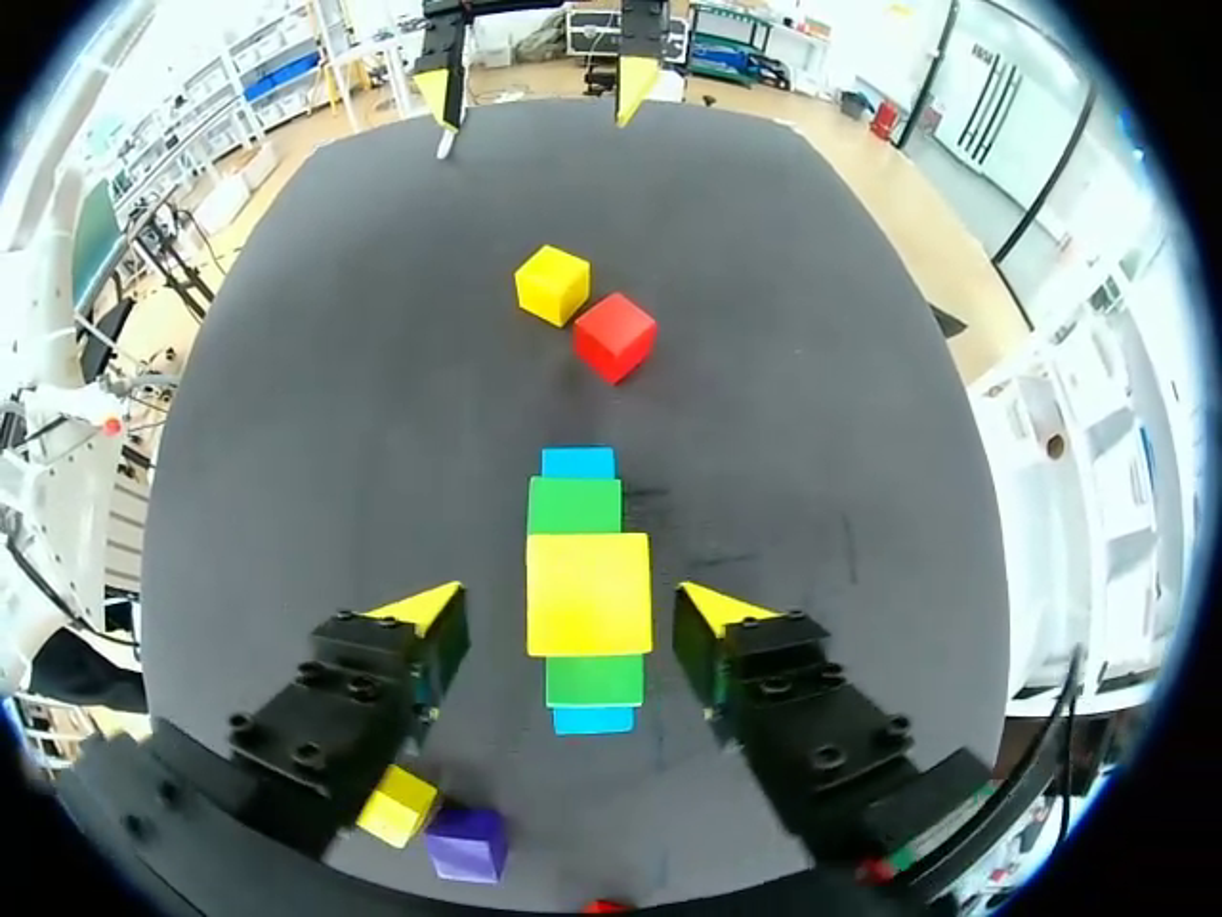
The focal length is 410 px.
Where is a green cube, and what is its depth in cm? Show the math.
Pixel: (566, 505)
Edge pixels: (530, 504), (621, 508)
Span in pixels = √((621 - 530)² + (508 - 504)²) = 91 px
Real span ≈ 2.9 cm
Depth = focal length × real span / span in pixels = 410 × 2.9 / 91 = 13.1 cm
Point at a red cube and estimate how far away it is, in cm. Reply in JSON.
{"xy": [613, 335], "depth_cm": 19.0}
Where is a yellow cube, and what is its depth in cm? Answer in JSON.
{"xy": [554, 277], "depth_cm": 20.4}
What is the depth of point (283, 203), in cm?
30.3
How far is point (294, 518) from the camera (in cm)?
18.1
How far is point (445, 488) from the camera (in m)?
0.190
